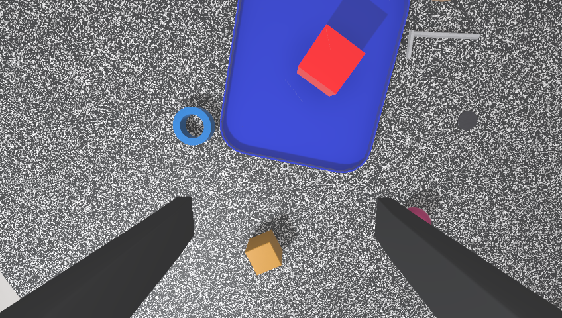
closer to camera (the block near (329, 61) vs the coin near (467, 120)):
block
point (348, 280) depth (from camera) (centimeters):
39
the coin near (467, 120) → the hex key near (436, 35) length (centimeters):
12
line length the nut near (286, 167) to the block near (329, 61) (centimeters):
15
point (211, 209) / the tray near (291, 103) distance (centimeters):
19
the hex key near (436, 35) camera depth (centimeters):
32
